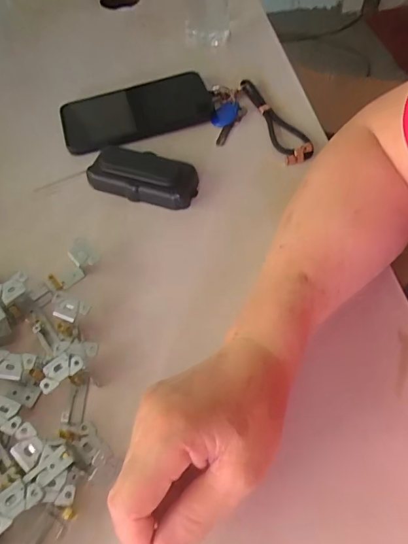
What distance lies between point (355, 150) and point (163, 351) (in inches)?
8.68

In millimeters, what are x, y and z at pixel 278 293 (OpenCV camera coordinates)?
(52, 15, 280)

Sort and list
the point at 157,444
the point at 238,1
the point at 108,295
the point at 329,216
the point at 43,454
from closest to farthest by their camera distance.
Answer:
the point at 157,444 < the point at 43,454 < the point at 329,216 < the point at 108,295 < the point at 238,1

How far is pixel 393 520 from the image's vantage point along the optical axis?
0.847 ft

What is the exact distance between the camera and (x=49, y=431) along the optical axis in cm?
29.5

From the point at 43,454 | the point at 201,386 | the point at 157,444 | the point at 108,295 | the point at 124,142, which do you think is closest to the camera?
the point at 157,444

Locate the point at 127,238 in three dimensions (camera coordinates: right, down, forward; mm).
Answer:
(-71, -31, 378)

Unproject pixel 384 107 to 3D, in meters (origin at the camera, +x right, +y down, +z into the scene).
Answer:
(0.146, -0.132, 0.327)

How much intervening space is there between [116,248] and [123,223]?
31 mm

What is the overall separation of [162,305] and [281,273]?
0.107m

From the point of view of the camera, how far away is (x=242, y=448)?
0.222 metres

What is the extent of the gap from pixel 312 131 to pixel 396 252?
0.172 metres

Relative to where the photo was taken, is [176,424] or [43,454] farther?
[43,454]

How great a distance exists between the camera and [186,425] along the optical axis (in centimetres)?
21.7

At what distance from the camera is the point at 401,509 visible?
26.0cm

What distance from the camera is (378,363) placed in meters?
0.307

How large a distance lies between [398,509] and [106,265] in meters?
0.283

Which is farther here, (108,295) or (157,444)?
(108,295)

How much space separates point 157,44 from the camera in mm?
573

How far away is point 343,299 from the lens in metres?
0.313

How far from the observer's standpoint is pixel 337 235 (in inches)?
11.52

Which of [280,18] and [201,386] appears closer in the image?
[201,386]

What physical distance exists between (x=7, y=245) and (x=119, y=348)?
0.156 meters
